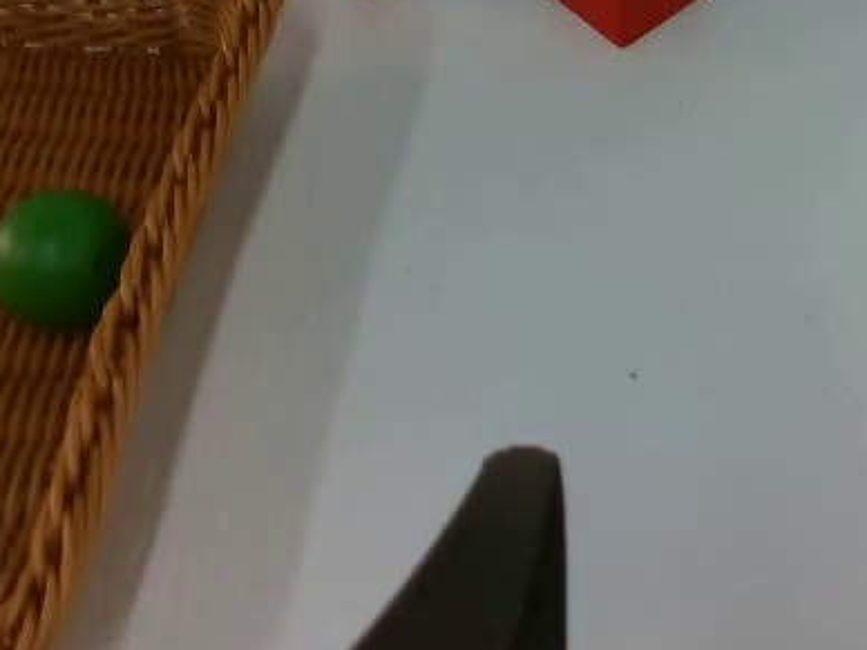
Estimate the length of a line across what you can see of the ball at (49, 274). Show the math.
Physical size ~ 4.5 cm
Endpoints: (32, 325), (78, 190)
Size in pixels = sqrt((78 - 32)**2 + (325 - 190)**2) = 143 px
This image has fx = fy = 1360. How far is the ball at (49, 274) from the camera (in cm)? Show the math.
Distance = focal length * physical size / size in pixels = 1360 * 4.5 / 143 = 42.8 cm
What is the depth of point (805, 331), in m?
0.456
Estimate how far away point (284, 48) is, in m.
0.551
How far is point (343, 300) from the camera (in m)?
0.469
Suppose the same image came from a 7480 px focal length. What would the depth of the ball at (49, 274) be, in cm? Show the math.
Distance = focal length * physical size / size in pixels = 7480 * 4.5 / 143 = 235.4 cm
